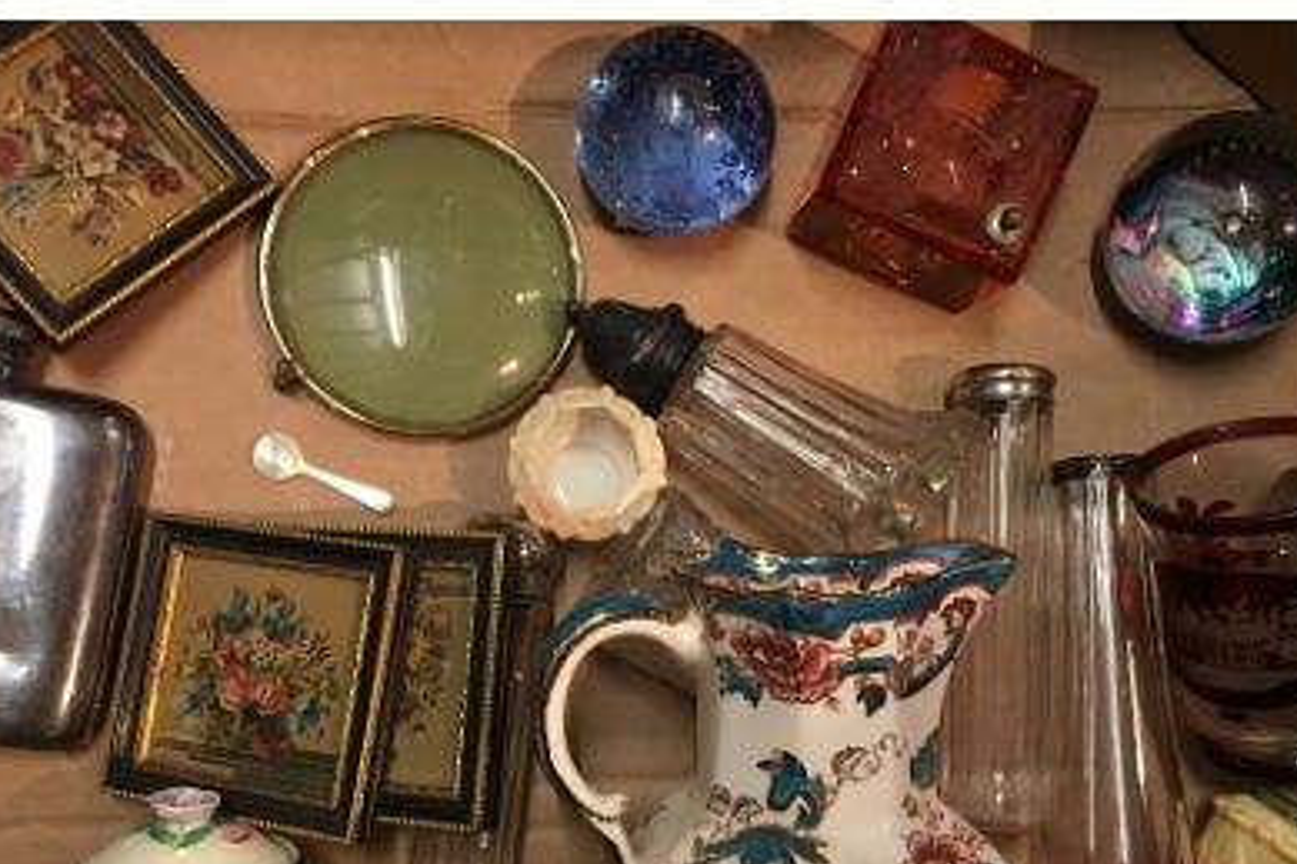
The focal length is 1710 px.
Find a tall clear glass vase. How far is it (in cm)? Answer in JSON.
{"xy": [1008, 625], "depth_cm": 58.9}
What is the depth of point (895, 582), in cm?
50.0
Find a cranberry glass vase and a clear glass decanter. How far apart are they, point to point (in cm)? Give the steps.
Cranberry glass vase: pixel (1111, 798), depth: about 58.9 cm
Clear glass decanter: pixel (778, 435), depth: about 58.7 cm
Difference in the image plane: about 16.9 cm
Depth difference = 58.9 - 58.7 = 0.2 cm
Straight-line distance = sqrt(difference in the image plane^2 + depth difference^2) = sqrt(16.9^2 + 0.2^2) = 16.9 cm
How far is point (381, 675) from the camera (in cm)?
56.1
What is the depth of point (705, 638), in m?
0.522
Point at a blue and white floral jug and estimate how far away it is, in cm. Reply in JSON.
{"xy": [808, 835], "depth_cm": 50.3}
